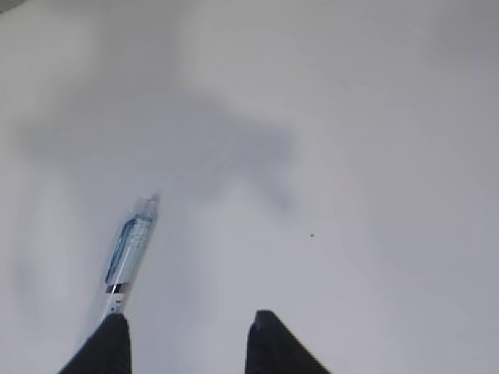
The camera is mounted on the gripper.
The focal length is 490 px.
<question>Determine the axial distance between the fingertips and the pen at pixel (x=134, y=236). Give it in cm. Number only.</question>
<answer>17.3</answer>
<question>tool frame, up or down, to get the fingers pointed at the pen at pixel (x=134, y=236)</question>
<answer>down</answer>
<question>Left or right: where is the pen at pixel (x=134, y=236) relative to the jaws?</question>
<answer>left</answer>
